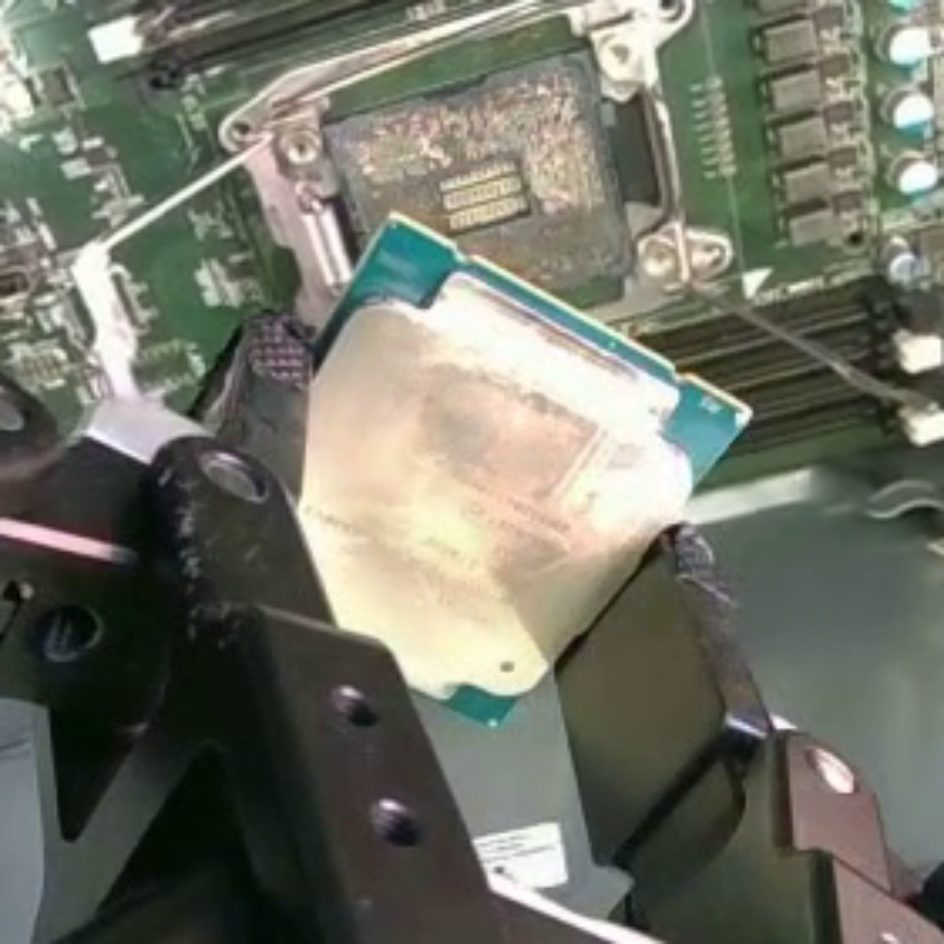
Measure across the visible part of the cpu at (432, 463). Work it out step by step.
Actual size: about 4.1 cm
Endpoints: (310, 396), (631, 573)
Size in the image = sqrt((631 - 310)^2 + (573 - 396)^2) = 367 px
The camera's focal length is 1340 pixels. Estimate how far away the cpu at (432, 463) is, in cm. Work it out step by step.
Distance = focal length * actual size / size in the image = 1340 * 4.1 / 367 = 15.0 cm
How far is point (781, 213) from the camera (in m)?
0.30
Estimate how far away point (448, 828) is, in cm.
8.0
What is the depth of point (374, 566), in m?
0.15
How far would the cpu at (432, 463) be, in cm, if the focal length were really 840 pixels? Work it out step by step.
Distance = focal length * actual size / size in the image = 840 * 4.1 / 367 = 9.4 cm
